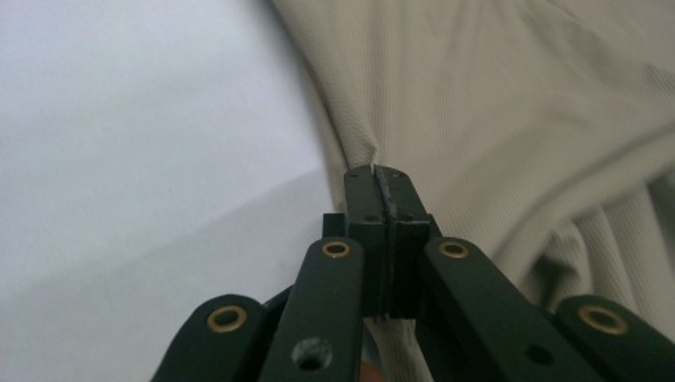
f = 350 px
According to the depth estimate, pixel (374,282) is 87 millimetres from the camera.
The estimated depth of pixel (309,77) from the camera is 158 millimetres.
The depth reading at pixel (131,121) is 133 millimetres.
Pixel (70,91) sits 131 millimetres from the camera.
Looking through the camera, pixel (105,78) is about 136 millimetres away.
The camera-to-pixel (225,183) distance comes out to 133 millimetres.
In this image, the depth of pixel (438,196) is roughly 163 millimetres.
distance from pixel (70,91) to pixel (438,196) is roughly 158 millimetres
